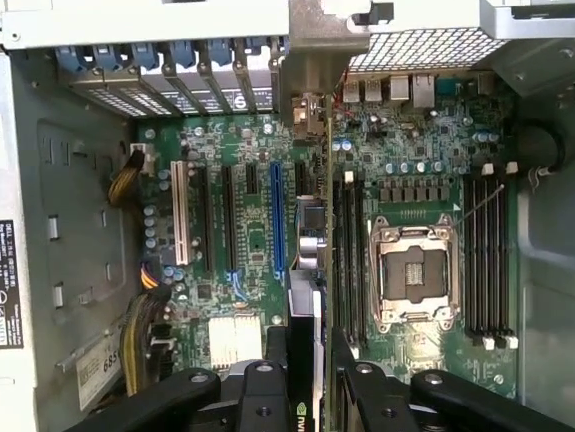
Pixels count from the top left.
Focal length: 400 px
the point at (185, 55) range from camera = 20.9 cm
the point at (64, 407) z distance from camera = 22.1 cm
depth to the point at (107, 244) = 28.3 cm
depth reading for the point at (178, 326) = 34.1 cm
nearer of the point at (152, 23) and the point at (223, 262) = the point at (152, 23)
